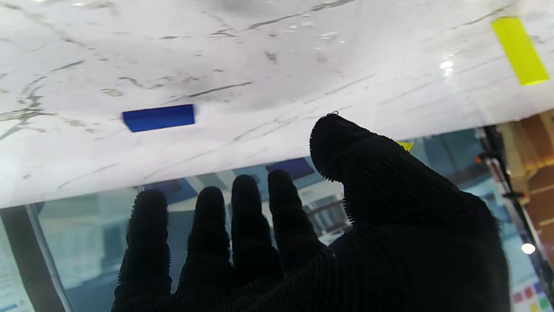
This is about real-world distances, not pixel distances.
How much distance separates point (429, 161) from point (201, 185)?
717 mm

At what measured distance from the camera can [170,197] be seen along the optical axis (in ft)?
1.760

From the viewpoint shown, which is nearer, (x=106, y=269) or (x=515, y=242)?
(x=106, y=269)

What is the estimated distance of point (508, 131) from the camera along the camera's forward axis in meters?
1.005

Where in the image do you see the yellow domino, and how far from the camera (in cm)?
(519, 50), 13.6 cm

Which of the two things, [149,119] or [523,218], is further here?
[523,218]

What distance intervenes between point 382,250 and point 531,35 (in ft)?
0.769

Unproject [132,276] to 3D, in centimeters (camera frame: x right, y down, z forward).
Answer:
(-6.0, 5.3, 10.4)

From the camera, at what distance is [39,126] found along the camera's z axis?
13.7 cm

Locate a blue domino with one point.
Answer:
(158, 117)

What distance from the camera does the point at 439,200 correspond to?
0.181ft

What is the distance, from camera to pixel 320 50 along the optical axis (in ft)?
0.431

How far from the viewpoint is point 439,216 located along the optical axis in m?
0.053

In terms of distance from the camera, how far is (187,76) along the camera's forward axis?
126 millimetres

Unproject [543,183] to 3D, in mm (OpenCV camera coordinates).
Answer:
(1191, 117, 1004)

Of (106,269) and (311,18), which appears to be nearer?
(311,18)

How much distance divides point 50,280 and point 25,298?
1.52 inches

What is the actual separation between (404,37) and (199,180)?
1.681 ft

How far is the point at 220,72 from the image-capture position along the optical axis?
129mm
